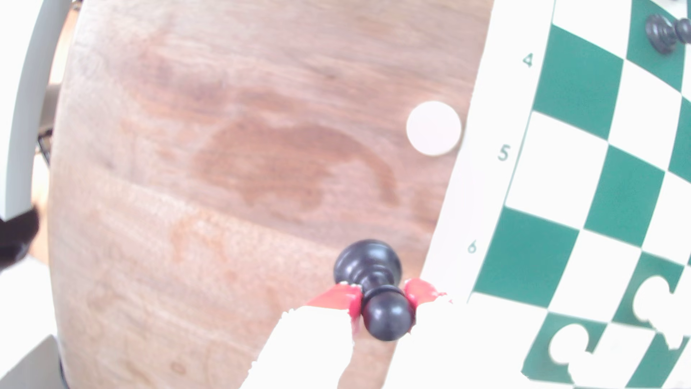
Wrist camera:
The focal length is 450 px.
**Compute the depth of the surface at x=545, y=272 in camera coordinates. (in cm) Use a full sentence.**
The z-distance from the camera to the surface at x=545, y=272 is 16.8 cm.

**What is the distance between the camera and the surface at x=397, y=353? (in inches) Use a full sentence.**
The distance from the camera to the surface at x=397, y=353 is 7.1 in.

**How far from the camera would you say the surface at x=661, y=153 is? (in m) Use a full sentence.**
From where the picture was taken, the surface at x=661, y=153 is about 0.151 m away.

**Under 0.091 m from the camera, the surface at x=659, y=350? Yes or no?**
No

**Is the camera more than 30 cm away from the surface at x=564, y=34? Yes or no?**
No

